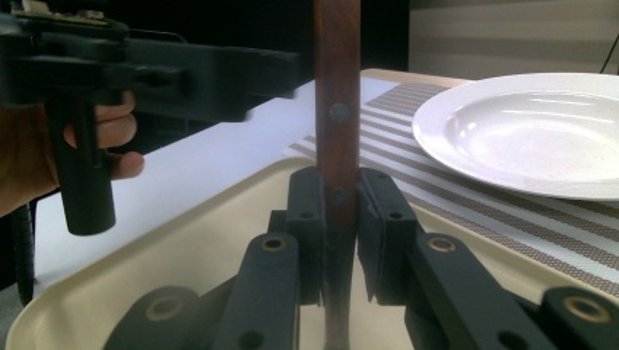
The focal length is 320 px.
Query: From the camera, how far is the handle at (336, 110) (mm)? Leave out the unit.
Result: 84
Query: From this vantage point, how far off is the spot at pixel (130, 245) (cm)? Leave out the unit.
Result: 26.4
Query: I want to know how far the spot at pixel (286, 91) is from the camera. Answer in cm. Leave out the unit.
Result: 16.3
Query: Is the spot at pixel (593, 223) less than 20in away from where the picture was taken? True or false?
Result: True
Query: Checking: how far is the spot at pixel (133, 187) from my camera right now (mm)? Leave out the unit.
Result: 378
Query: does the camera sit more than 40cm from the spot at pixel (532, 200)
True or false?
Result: False
